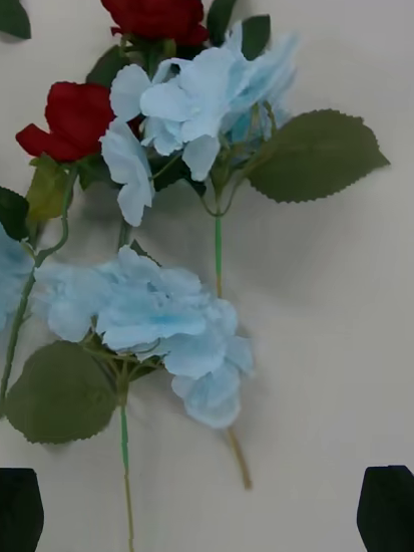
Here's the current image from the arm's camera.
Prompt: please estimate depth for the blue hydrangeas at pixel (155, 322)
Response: 0.239 meters

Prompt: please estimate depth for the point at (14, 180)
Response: 0.404 meters

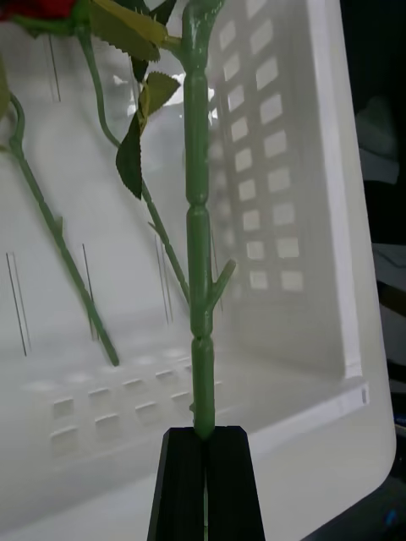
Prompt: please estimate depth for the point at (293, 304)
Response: 0.244 meters

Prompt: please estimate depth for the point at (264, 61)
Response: 0.230 meters

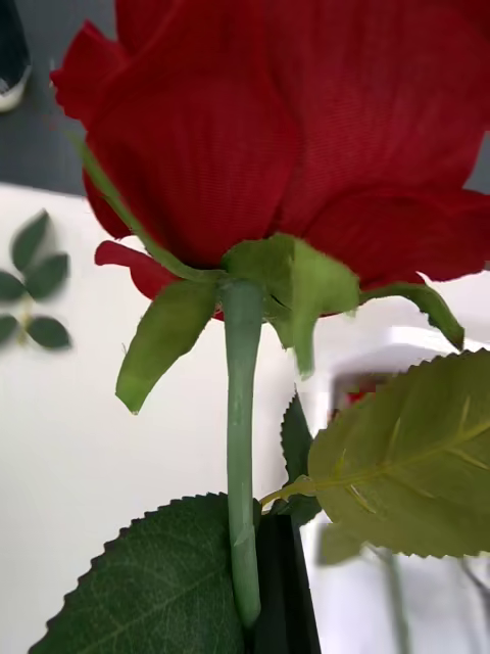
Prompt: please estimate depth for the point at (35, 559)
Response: 0.323 meters

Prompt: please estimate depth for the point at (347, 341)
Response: 0.417 meters

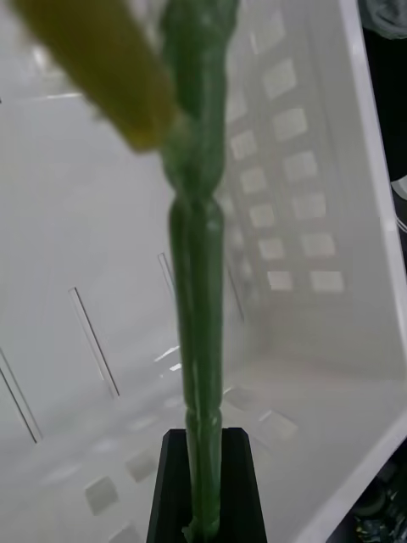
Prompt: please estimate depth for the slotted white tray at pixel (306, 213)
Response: 0.207 meters

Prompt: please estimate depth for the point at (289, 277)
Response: 0.237 meters

